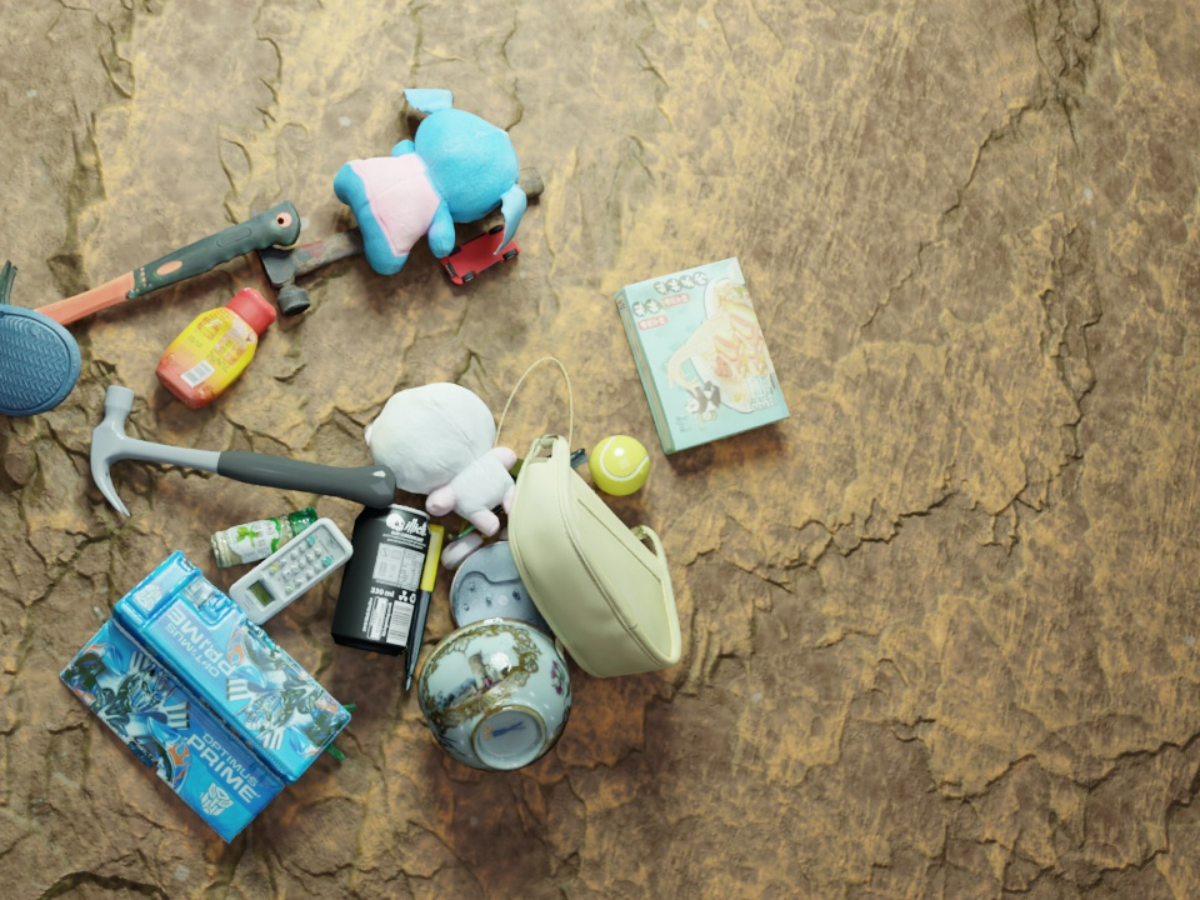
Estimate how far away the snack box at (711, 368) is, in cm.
129.2
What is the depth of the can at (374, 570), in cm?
116.5
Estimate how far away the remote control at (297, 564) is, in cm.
115.4
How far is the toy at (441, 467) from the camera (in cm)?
118.3
